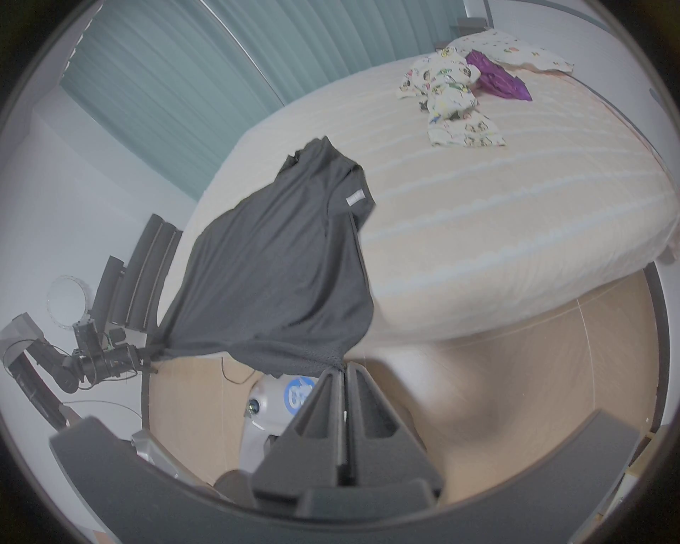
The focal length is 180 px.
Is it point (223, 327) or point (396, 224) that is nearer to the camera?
point (396, 224)

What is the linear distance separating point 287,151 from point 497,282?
640 mm

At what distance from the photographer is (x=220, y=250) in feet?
1.375

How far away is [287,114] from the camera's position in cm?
81.7

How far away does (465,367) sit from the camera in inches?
17.48

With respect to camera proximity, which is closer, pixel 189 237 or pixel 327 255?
pixel 327 255

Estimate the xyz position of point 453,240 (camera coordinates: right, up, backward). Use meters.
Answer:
(0.141, 0.040, -0.205)

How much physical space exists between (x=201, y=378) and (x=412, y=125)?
1.535 m

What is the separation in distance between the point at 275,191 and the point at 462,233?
0.402 m

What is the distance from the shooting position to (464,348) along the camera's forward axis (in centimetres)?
47.0

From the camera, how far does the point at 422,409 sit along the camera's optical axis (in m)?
0.445

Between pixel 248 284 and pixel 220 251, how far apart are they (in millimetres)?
193

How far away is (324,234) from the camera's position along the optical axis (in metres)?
0.290

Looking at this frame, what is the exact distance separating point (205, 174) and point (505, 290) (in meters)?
2.591

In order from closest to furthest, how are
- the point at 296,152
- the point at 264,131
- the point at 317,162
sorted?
1. the point at 317,162
2. the point at 296,152
3. the point at 264,131

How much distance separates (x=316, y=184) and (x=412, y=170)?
186 millimetres

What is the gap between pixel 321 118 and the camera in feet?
1.804

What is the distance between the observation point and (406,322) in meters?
0.229

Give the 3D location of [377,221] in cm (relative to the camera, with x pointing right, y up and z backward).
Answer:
(5.5, 7.5, -26.2)

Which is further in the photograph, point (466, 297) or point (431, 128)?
point (431, 128)

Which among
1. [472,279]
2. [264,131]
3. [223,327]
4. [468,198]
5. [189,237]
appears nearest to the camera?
[472,279]

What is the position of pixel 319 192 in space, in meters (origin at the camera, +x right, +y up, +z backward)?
(-0.038, 0.154, -0.337)

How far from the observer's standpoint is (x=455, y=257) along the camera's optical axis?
19.7cm
